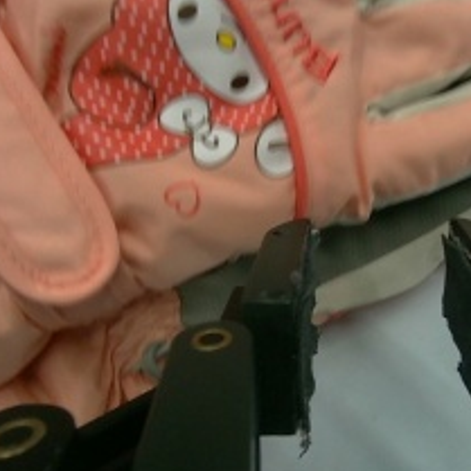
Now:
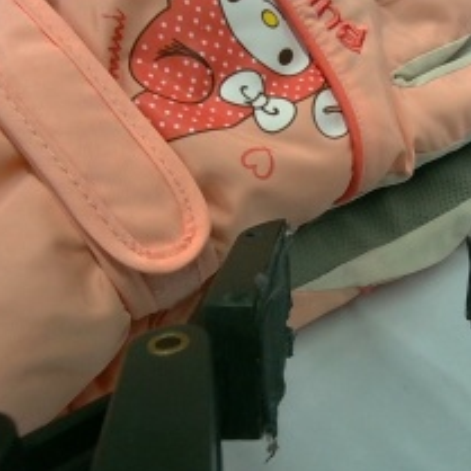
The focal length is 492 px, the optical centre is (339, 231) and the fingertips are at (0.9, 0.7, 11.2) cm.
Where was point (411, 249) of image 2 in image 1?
[389, 271]
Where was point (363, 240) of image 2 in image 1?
[330, 267]
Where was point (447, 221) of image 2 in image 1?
[423, 245]
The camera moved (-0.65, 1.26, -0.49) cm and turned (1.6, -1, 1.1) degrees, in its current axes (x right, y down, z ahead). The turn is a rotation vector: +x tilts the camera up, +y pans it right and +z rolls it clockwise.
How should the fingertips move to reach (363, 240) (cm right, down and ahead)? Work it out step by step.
Same point in image 1: (330, 267)
Lens distortion: small
Corrected for the turn = (330, 267) rotated by (-1.6, 1, -1.1) degrees = (339, 281)
Parallax in y = 281 - 240 = 41 px
Pixels from centre = 281 - 231 = 50 px
Depth = (focal length * move down - pixels from centre * move ahead) / parallax = (492 * 1.26 - 50 * (-0.49)) / 41 = (619.92 - (-24.5)) / 41 = 644.42 / 41 = 15.7 cm
Right of the camera = (x - centre x) * depth / focal length = (363 - 339) * 15.7 / 492 = 0.8 cm
Down from the camera = (y - centre y) * depth / focal length = (240 - 231) * 15.7 / 492 = 0.3 cm
From the fingertips = (right, down, depth) - fingertips = (0.8, 0.3, 15.7) - (0.9, 0.7, 11.2) = (-0.1, -0.4, 4.5) cm
Between the fingers? no
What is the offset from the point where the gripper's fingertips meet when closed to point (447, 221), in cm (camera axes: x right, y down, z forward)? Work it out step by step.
Same point in image 1: (423, 245)
Lens distortion: small
Corrected for the turn = (423, 245) rotated by (-1.6, 1, -1.1) degrees = (432, 257)
Parallax in y = 257 - 221 = 36 px
Pixels from centre = 257 - 231 = 26 px
Depth = (focal length * move down - pixels from centre * move ahead) / parallax = (492 * 1.26 - 26 * (-0.49)) / 36 = (619.92 - (-12.74)) / 36 = 632.66 / 36 = 17.6 cm
Right of the camera = (x - centre x) * depth / focal length = (447 - 339) * 17.6 / 492 = 3.9 cm
Down from the camera = (y - centre y) * depth / focal length = (221 - 231) * 17.6 / 492 = -0.4 cm
From the fingertips = (right, down, depth) - fingertips = (3.9, -0.4, 17.6) - (0.9, 0.7, 11.2) = (3.0, -1.1, 6.4) cm
Between the fingers? no
